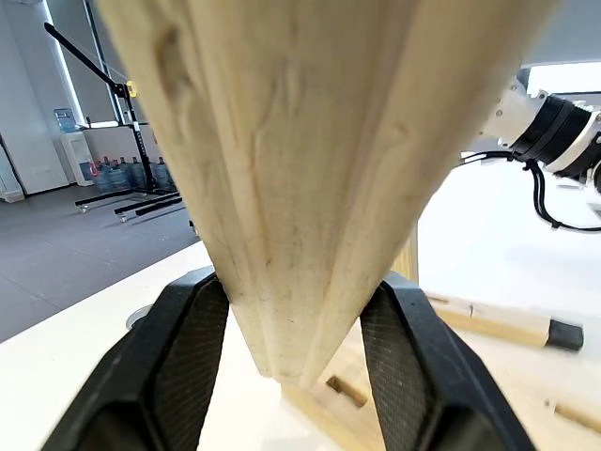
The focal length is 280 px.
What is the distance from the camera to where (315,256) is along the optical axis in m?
0.063

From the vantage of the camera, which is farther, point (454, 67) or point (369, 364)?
point (369, 364)

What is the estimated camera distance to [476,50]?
1.41 inches

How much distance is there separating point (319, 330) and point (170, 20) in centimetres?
8.2

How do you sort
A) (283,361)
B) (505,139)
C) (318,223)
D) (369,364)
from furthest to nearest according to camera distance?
(505,139)
(283,361)
(369,364)
(318,223)

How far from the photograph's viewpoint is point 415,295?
0.070 m

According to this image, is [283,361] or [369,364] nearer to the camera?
[369,364]

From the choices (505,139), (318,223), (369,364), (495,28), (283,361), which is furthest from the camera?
(505,139)

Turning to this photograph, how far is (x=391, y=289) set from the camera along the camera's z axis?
0.071 metres

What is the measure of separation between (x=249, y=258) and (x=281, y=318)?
0.093 ft

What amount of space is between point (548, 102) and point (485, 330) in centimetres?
24.4

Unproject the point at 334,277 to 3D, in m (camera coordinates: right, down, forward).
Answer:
(0.008, 0.008, 0.067)

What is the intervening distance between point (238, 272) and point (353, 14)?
5.6 cm

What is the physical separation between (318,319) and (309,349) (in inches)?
1.08

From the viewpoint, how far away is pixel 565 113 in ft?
0.951

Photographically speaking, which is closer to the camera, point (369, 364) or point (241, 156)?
point (241, 156)

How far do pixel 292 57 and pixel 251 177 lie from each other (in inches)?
0.81

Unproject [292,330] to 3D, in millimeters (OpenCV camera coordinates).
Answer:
(-3, 28, 93)

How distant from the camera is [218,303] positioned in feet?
0.264

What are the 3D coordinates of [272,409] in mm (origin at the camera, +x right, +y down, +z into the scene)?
(-22, 132, 231)

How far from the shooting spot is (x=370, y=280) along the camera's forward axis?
68mm

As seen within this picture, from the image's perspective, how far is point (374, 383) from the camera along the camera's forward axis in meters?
0.079

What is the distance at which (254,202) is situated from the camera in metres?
0.056
